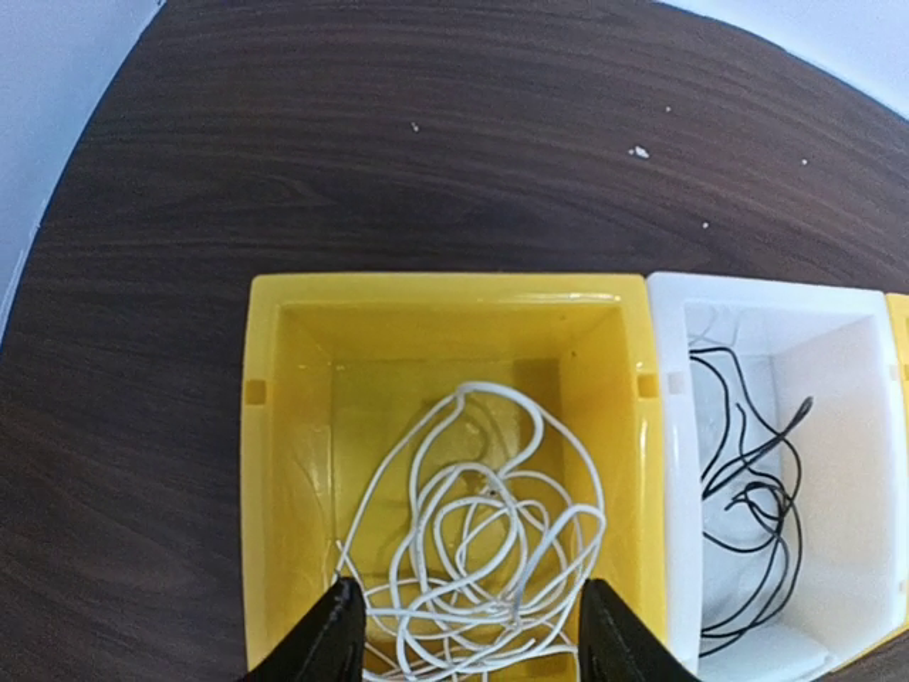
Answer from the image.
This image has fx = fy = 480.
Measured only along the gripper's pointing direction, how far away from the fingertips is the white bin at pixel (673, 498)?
34 millimetres

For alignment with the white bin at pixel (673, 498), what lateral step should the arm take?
right by 58 millimetres

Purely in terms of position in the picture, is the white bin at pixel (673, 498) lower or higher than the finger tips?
higher

